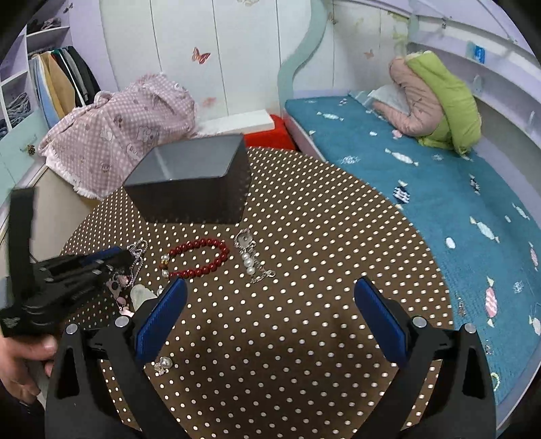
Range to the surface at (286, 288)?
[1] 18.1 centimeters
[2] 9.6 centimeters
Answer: 1
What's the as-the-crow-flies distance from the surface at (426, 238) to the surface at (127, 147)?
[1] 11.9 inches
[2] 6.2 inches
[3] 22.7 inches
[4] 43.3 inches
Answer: 4
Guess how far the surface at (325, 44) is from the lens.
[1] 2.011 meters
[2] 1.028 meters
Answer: 2
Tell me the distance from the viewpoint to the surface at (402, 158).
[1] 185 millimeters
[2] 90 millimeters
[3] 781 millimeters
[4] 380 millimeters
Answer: 3
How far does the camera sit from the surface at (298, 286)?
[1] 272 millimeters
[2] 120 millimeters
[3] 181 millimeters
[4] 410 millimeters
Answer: 3
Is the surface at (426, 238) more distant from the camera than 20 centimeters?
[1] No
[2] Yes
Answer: 2
